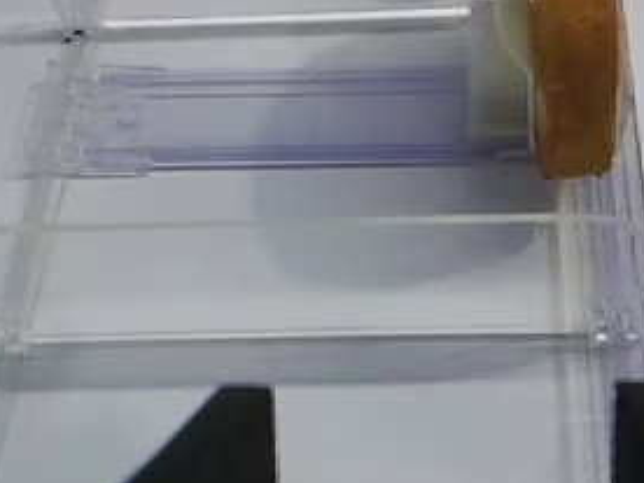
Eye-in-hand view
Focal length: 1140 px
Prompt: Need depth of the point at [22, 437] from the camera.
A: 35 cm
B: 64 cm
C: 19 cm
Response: A

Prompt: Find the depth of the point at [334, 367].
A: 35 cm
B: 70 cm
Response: A

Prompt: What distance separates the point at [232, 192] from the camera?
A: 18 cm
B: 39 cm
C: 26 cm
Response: B

